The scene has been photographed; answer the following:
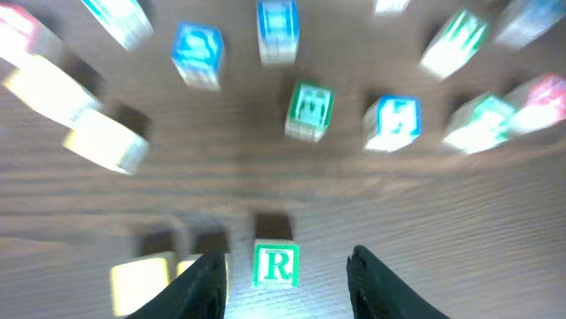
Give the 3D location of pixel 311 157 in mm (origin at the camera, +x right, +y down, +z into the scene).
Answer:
(23, -2, 236)

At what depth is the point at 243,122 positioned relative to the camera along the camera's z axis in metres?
0.24

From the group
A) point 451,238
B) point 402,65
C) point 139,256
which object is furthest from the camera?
point 402,65

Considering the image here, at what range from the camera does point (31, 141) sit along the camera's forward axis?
8.57 inches

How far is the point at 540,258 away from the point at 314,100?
23.4 centimetres

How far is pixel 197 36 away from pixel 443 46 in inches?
7.87

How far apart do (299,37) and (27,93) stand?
207 mm

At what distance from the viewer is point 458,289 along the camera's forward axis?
0.753ft

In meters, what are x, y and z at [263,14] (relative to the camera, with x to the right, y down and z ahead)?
(-0.015, -0.111, 0.220)

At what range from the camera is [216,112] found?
9.26 inches

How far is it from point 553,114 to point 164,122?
1.030 ft

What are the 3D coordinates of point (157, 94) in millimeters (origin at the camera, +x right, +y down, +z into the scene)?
(-101, -52, 233)

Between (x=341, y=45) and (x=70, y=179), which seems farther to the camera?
(x=341, y=45)

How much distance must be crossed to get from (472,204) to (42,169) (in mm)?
344

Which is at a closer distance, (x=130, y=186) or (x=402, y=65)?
(x=130, y=186)

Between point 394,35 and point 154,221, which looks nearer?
point 154,221

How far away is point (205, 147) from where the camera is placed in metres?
0.23

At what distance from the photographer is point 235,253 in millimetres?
218

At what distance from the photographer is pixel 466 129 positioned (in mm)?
230

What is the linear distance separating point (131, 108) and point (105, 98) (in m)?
0.02

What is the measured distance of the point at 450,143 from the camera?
0.822ft

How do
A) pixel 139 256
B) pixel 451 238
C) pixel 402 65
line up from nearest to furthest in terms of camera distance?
pixel 139 256, pixel 451 238, pixel 402 65

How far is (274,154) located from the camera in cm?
23.4
